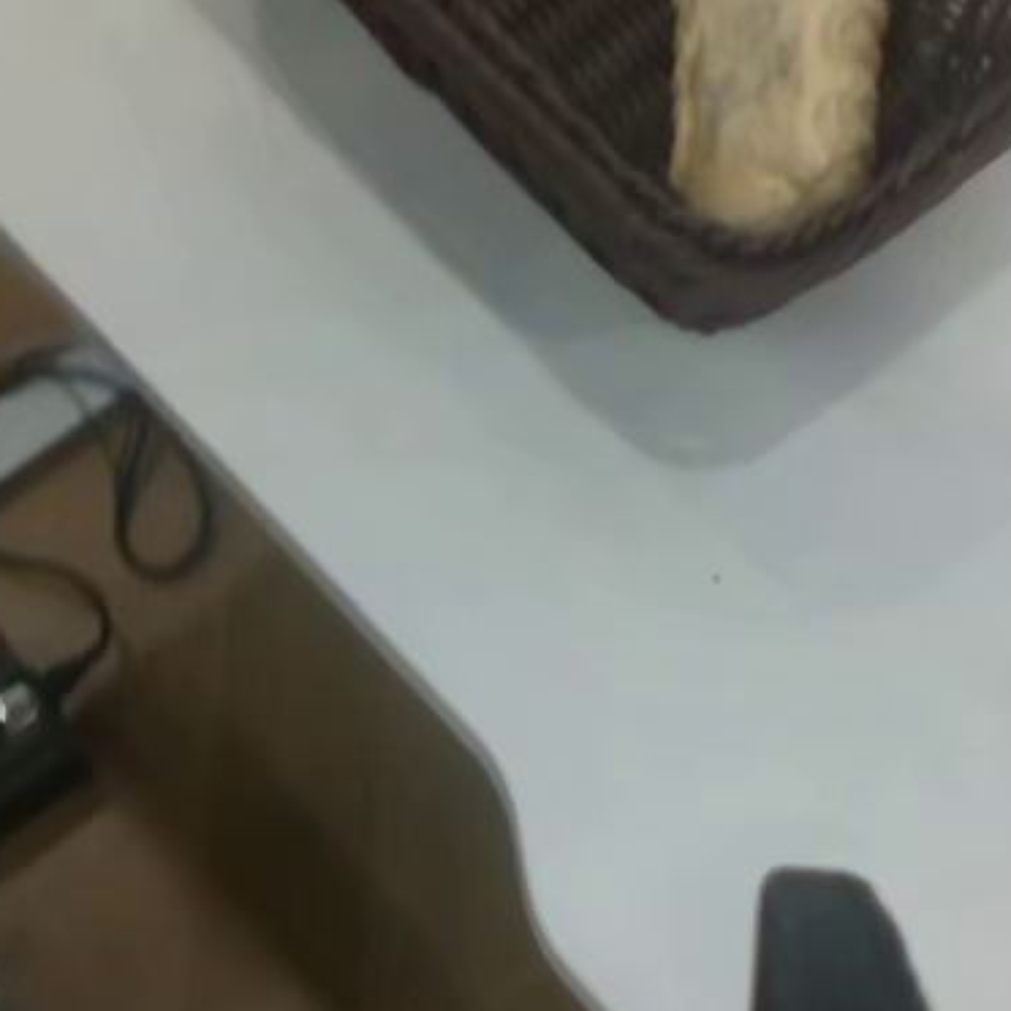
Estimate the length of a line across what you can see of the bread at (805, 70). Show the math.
Actual size ~ 6.0 cm
Edge pixels: (678, 67), (879, 73)
Apparent size = sqrt((879 - 678)**2 + (73 - 67)**2) = 201 px
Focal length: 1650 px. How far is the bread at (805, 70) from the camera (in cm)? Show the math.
Distance = focal length * actual size / apparent size = 1650 * 6.0 / 201 = 49.3 cm
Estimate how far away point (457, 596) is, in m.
0.485
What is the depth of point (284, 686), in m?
1.393
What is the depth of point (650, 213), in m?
0.420
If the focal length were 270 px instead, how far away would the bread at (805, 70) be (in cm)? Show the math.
Distance = focal length * actual size / apparent size = 270 * 6.0 / 201 = 8.1 cm
